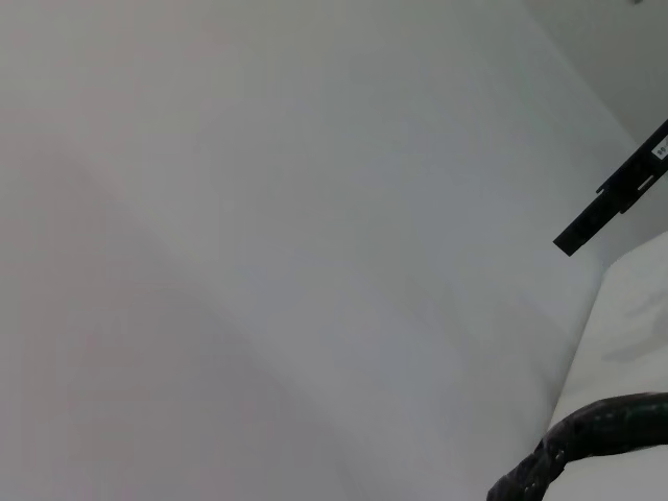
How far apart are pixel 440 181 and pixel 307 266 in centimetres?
20.0

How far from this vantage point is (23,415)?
324 mm

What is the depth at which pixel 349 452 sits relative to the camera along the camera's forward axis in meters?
0.41

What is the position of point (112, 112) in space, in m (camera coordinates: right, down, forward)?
(-0.137, -0.090, 0.410)

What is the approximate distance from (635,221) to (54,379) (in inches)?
28.29

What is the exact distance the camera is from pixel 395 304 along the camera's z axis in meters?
0.50

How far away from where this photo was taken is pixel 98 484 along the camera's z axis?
327 mm

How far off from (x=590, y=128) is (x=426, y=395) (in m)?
0.52

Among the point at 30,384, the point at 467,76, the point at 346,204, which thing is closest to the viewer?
the point at 30,384

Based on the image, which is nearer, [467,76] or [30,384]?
[30,384]

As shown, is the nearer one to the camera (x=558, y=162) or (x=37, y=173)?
(x=37, y=173)

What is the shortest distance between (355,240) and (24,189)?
236mm

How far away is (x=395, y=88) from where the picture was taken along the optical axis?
1.992 feet

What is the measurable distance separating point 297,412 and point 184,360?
8.0 centimetres

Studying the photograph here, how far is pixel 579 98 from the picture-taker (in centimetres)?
85.5

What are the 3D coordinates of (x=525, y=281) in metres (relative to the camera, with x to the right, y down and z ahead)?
(0.192, 0.027, 0.619)

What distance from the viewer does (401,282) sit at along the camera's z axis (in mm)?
511

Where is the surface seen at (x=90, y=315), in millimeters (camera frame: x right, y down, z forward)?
(-133, 35, 359)

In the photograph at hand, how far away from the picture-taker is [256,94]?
491 millimetres

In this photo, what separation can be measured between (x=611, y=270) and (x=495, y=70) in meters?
0.27

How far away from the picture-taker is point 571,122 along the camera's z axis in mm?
812

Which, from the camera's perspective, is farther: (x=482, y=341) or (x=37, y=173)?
(x=482, y=341)

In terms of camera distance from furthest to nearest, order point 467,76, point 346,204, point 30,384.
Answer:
point 467,76, point 346,204, point 30,384
